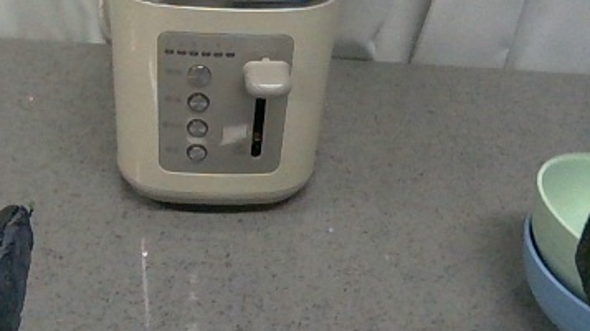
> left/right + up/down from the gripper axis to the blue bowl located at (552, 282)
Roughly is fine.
Right: 18 cm, then down: 21 cm.
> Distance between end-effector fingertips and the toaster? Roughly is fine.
31 cm.
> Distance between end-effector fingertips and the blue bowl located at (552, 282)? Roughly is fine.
34 cm.
